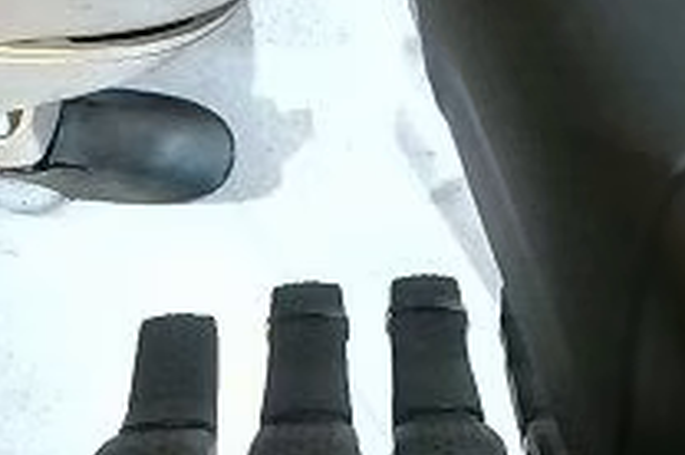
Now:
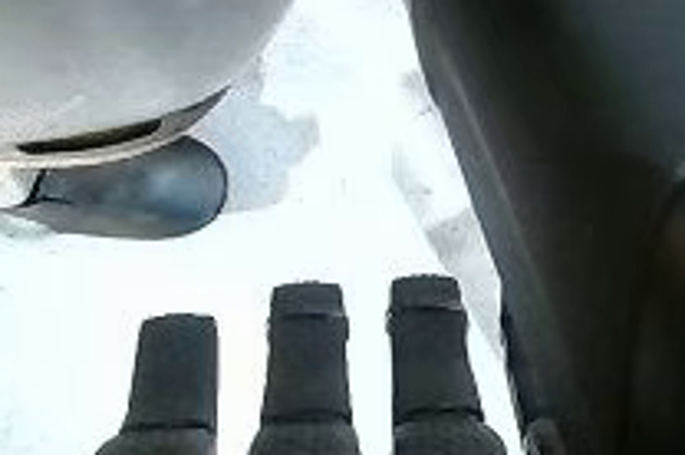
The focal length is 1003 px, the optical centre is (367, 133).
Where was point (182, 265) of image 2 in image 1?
[191, 230]
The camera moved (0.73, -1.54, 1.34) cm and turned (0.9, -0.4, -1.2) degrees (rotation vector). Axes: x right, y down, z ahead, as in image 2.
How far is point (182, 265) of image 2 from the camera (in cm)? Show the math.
Match in image 1: (191, 230)
Lens distortion: small
With the camera's turn undone = (191, 230) rotated by (-0.9, 0.4, 1.2) degrees = (196, 242)
Disparity in y = 242 − 265 = -23 px
Pixels from centre = 242 − 133 = 109 px
Depth = (focal length × move down − pixels from centre × move ahead) ÷ disparity = (1003 × (-1.54) − 109 × 1.34) ÷ (-23) = (-1544.62 − 146.06) ÷ (-23) = -1690.68 ÷ (-23) = 73.5 cm
